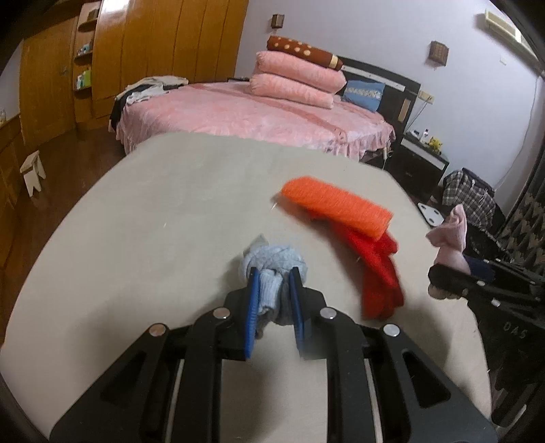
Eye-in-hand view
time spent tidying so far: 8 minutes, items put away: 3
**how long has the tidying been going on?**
8 minutes

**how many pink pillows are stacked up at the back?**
there are two pink pillows.

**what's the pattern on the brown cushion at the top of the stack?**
small light dots

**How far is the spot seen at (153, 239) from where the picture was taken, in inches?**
7.5 inches

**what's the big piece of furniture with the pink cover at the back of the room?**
bed

